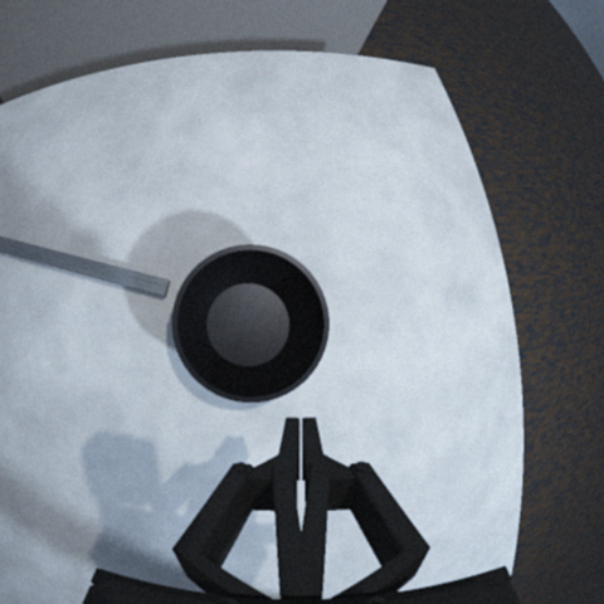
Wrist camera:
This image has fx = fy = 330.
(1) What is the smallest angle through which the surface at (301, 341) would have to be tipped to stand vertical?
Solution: 31°
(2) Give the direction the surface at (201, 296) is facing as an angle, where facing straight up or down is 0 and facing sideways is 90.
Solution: 58°
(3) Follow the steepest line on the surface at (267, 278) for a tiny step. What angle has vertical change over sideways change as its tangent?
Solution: 55°
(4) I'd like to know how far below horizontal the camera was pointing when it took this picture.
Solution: 76°
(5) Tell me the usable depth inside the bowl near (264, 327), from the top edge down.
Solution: 38 millimetres
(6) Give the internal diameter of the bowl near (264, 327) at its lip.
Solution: 104 millimetres
